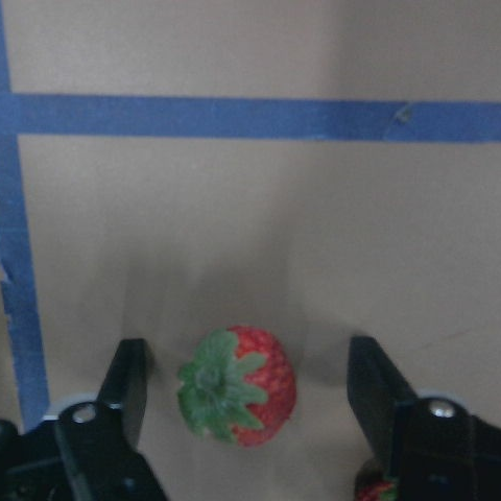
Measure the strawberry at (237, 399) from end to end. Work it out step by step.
True size ≈ 3.0 cm
Opposite edges: (237, 326), (237, 443)
Size in pixels = 443 − 326 = 117 px
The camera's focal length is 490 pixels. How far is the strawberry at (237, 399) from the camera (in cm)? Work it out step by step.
Depth = focal length × true size / size in pixels = 490 × 3.0 / 117 = 12.6 cm
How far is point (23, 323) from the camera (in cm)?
14.1
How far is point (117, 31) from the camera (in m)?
0.11
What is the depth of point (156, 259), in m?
0.13
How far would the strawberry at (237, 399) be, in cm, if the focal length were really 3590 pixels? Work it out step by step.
Depth = focal length × true size / size in pixels = 3590 × 3.0 / 117 = 92.1 cm
